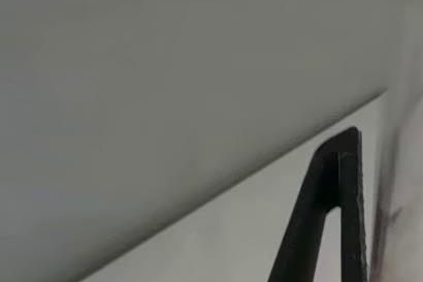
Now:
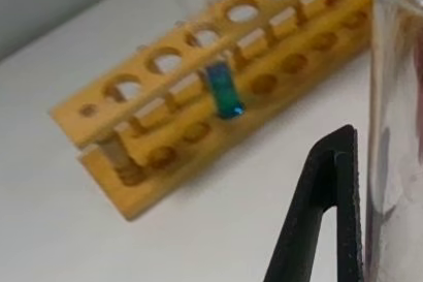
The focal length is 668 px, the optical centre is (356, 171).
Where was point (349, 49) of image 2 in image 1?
out of view
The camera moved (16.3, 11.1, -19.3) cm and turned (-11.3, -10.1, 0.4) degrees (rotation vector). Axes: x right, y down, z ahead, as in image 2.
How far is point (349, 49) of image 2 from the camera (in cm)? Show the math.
Same point in image 1: out of view, so can't triangulate
Estimated depth ≈ 49.5 cm
